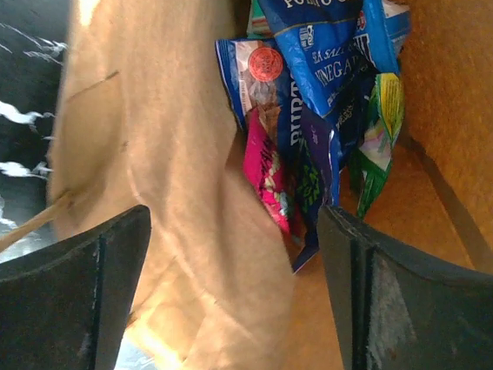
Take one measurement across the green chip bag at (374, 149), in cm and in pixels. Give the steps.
Actual size ≈ 9.6 cm
Endpoints: (360, 194), (398, 78)
Apparent size = sqrt((398 - 360)^2 + (194 - 78)^2) = 122 px
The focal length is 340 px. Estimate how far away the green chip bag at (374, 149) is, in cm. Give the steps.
Depth = focal length * actual size / apparent size = 340 * 9.6 / 122 = 26.8 cm
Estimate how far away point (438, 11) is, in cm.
25.1
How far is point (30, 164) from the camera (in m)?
0.214
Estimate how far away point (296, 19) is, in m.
0.245
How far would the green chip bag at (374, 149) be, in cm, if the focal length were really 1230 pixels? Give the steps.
Depth = focal length * actual size / apparent size = 1230 * 9.6 / 122 = 96.8 cm
